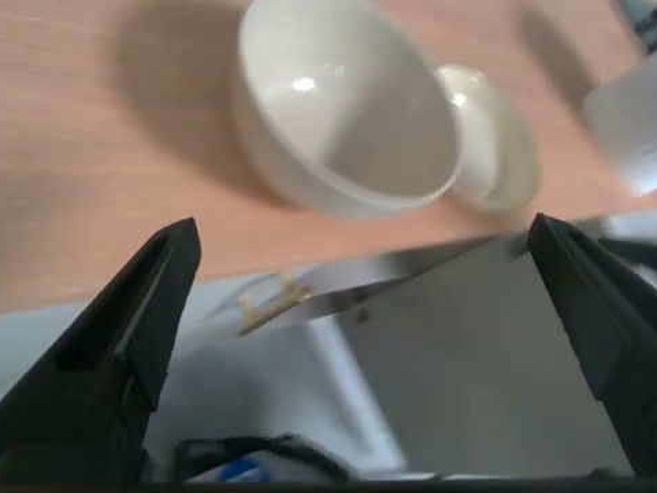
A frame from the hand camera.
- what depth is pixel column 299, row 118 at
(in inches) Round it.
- 11 inches.
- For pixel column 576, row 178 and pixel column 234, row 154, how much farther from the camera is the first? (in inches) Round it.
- 9 inches.
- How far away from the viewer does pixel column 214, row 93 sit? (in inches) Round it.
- 10 inches.
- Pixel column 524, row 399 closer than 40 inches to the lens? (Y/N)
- Y.
